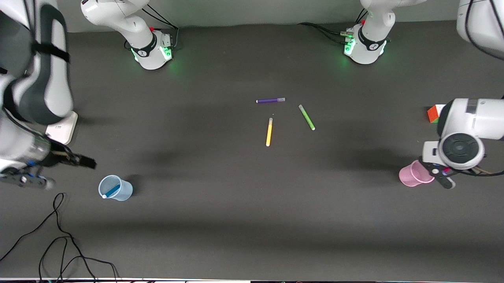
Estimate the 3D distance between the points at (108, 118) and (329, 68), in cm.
105.9
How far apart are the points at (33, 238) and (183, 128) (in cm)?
72.1
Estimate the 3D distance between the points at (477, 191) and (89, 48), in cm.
187.9
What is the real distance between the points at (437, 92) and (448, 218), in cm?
55.2
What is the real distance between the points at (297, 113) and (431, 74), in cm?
65.7
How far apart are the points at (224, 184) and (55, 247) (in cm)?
69.3
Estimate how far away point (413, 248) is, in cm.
93.8
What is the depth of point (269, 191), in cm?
103.8
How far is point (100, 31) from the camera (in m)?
1.372
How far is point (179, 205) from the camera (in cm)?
103.2
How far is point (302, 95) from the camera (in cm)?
118.4
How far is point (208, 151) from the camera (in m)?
1.108
